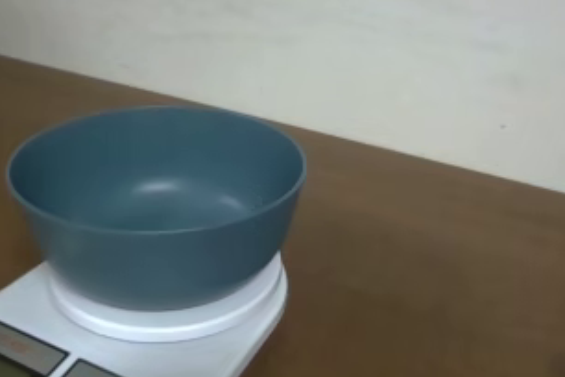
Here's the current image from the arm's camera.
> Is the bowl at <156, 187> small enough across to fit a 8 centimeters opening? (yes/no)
No.
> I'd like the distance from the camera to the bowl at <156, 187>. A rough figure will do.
Its depth is about 42 centimeters.
